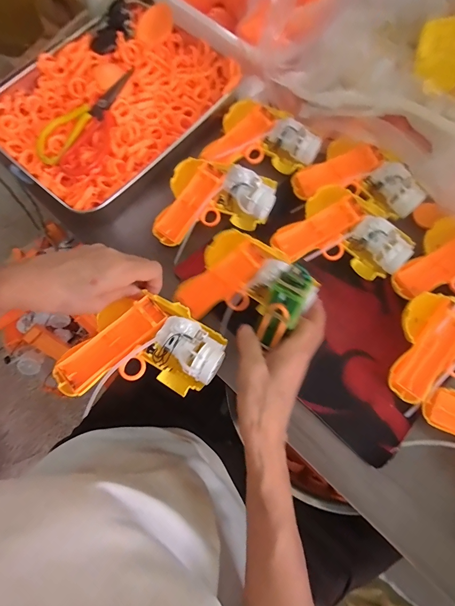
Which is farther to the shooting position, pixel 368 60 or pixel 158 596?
pixel 368 60

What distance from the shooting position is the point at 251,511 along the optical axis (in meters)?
0.295

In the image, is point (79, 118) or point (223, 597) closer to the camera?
point (223, 597)

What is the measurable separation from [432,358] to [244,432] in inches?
8.98

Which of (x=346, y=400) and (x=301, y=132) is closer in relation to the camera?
(x=346, y=400)

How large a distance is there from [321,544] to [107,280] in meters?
0.469

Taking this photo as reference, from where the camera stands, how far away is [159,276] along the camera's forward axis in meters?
0.328

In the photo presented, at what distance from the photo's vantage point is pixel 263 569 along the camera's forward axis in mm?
277

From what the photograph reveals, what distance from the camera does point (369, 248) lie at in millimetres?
386

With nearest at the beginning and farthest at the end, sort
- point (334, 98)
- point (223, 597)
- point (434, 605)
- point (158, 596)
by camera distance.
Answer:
point (158, 596) < point (223, 597) < point (334, 98) < point (434, 605)

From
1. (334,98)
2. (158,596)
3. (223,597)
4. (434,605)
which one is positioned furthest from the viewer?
(434,605)

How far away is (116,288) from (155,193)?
0.815 feet

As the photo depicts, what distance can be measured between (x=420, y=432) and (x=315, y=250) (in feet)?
0.755

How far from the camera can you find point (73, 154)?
428 millimetres

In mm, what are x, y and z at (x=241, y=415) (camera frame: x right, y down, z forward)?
(12, 97, 282)

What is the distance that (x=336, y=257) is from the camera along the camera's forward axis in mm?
394

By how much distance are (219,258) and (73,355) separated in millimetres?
186

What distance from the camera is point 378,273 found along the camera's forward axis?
386 millimetres

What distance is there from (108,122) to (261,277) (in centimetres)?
29.1

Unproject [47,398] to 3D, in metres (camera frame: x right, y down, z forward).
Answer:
(-0.581, 0.310, 1.066)

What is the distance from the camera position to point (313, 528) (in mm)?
479

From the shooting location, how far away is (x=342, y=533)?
18.37 inches

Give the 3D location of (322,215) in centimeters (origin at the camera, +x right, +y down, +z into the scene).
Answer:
(11.8, -10.8, 40.6)
